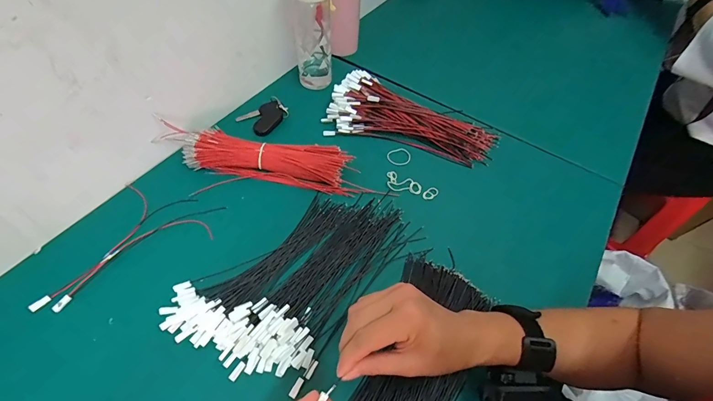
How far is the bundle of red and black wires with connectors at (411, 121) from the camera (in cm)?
59.8
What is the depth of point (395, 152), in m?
0.57
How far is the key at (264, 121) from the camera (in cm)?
59.8
